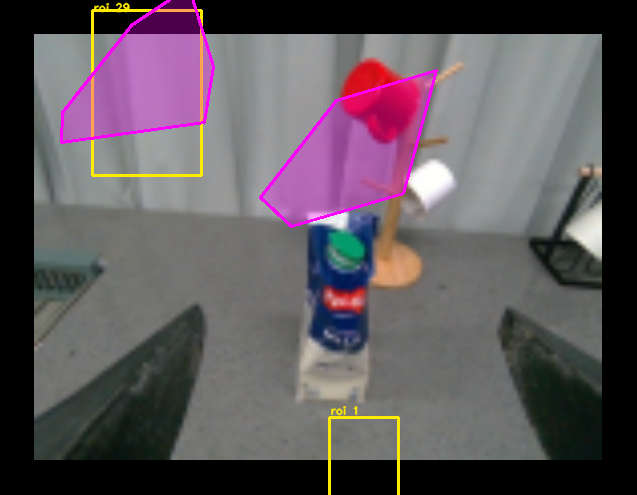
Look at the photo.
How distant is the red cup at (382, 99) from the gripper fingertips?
35.2 cm, roughly.
